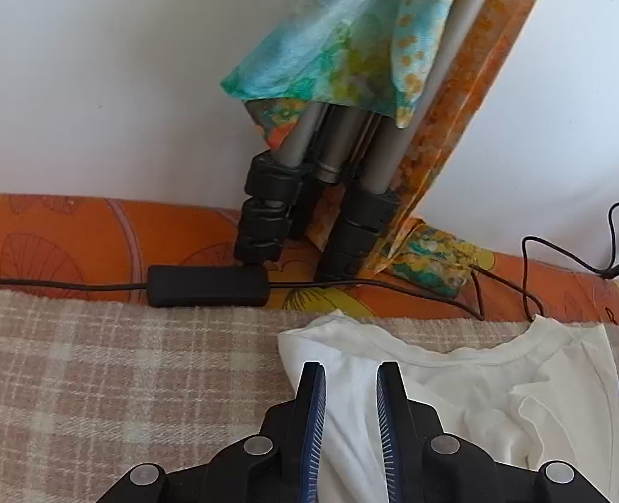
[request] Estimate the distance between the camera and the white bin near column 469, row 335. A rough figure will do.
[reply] Not in this picture
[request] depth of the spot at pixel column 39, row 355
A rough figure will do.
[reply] ~0.15 metres
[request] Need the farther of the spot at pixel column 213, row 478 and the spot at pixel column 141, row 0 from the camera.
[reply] The spot at pixel column 141, row 0
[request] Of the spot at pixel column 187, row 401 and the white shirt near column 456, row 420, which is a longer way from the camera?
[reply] The white shirt near column 456, row 420
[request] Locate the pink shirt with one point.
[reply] Pink shirt not found
